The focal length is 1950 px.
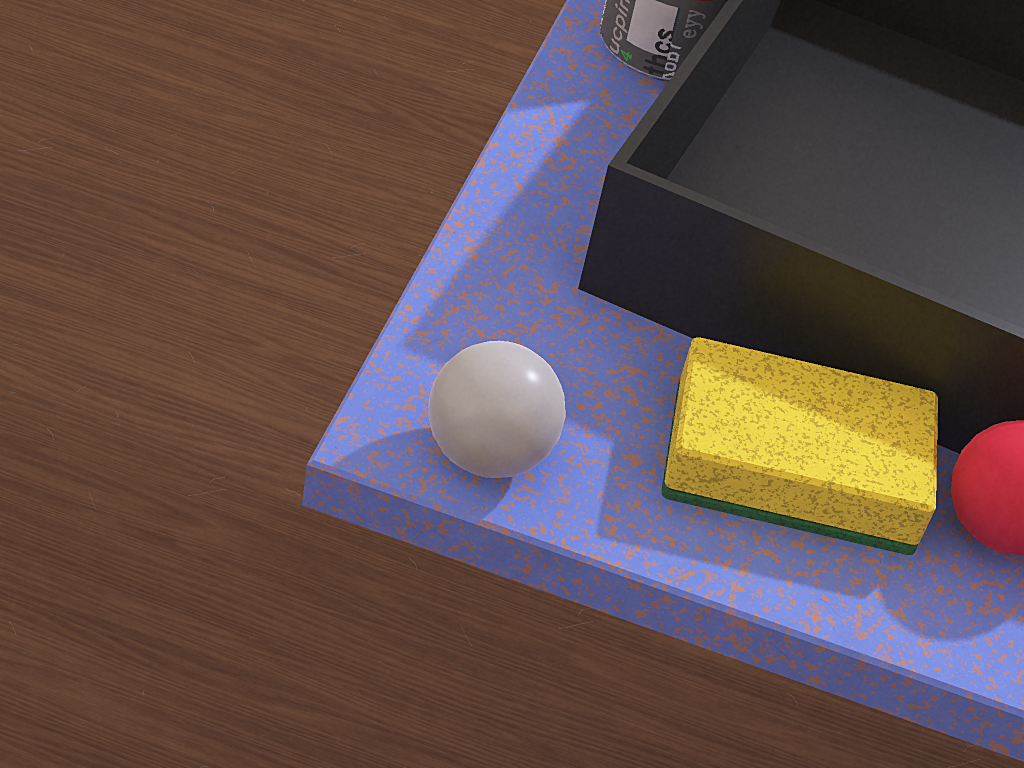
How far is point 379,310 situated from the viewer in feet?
6.594

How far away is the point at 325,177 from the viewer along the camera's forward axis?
2142mm

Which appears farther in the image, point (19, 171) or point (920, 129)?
point (19, 171)

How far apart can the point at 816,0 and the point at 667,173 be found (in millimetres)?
200

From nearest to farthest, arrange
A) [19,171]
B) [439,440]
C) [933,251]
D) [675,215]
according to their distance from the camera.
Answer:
[439,440]
[675,215]
[933,251]
[19,171]

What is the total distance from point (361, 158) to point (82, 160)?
0.304 metres

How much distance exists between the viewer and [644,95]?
1.020 metres

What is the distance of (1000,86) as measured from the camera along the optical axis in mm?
1070

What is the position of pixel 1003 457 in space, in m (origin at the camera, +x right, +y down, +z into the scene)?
(0.202, 0.030, 0.800)

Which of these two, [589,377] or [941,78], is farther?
[941,78]

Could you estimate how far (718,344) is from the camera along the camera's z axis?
0.850 m

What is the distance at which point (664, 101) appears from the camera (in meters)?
0.893

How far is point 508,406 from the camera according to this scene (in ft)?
2.555

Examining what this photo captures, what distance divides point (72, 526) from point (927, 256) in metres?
1.016

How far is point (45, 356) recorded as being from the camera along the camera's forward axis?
6.216 feet

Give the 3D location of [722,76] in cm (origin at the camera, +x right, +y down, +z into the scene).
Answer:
(10.8, -15.7, 99.8)

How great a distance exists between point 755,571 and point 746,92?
1.062 ft
